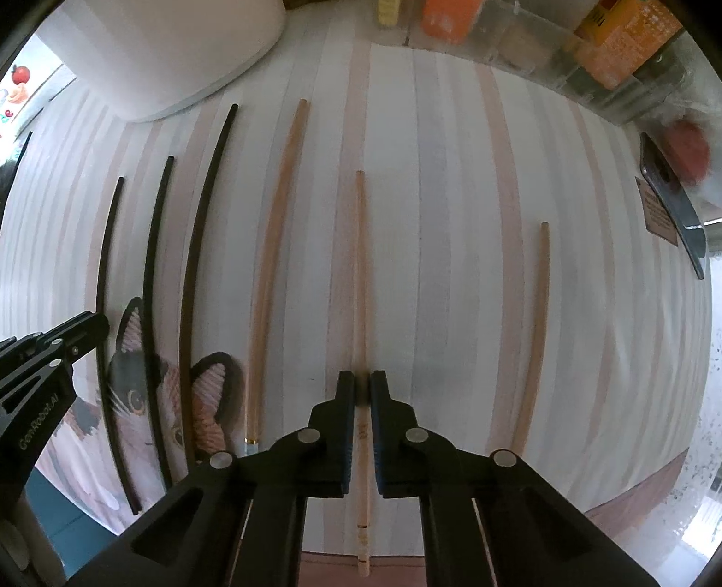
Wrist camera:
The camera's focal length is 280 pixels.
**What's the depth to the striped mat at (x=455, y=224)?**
4.4 in

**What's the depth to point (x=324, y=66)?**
4.6 in

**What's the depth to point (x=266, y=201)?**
4.6 in

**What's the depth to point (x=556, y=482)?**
4.1 in

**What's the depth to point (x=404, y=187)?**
4.5 in

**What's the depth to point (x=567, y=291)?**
4.3 in

